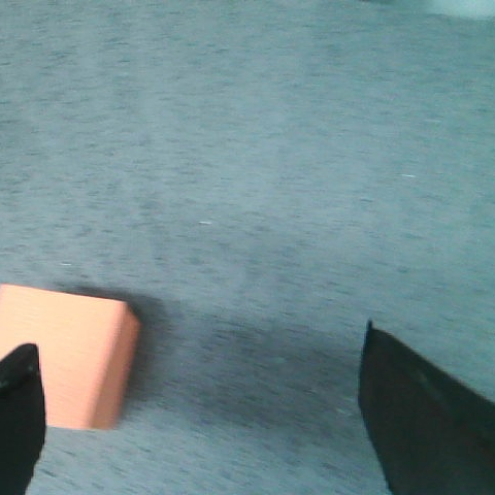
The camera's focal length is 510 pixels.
- Check whether the orange cube at (85, 335) sits less than 30 centimetres away from the jaw tips.
- Yes.
